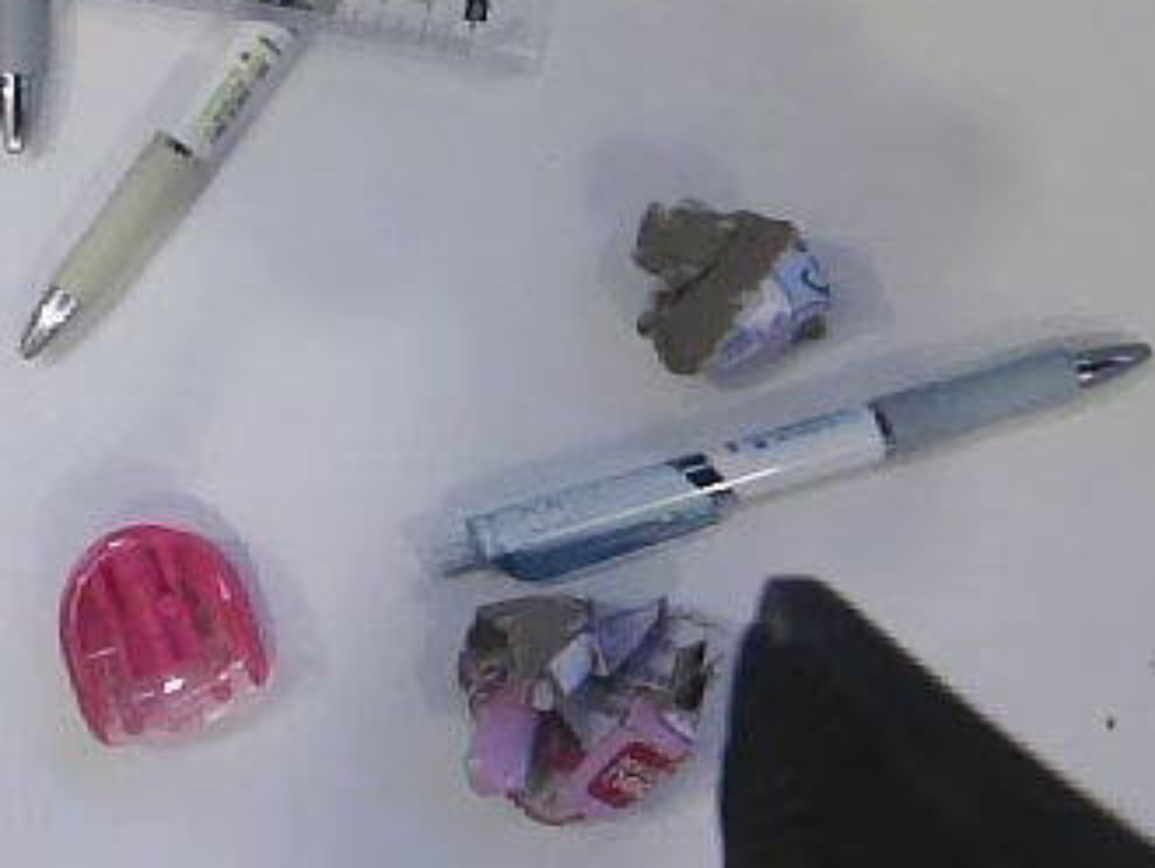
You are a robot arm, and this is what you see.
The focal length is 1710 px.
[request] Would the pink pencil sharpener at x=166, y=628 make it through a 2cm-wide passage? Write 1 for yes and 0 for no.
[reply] 0
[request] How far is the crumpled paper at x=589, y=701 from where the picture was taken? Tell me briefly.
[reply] 32.2cm from the camera.
